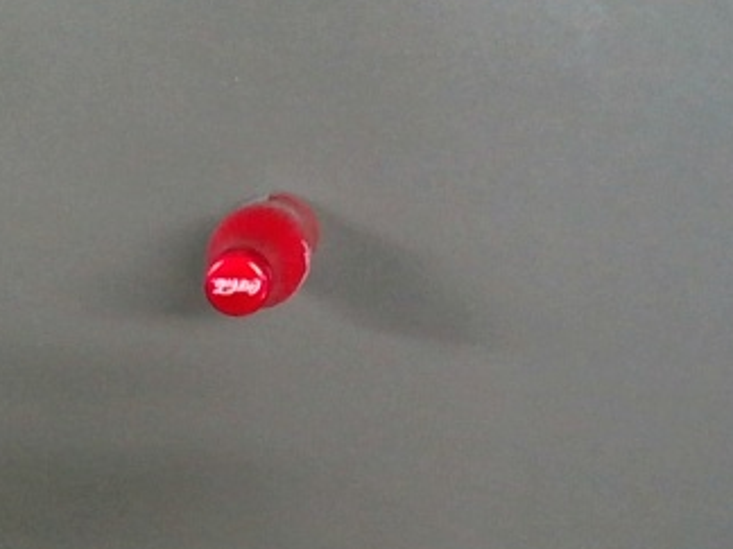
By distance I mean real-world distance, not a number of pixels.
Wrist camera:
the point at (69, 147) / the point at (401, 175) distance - 207 millimeters
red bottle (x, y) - (259, 258)
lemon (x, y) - lemon not found
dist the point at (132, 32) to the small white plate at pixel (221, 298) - small white plate not visible
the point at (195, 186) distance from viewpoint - 550 millimeters
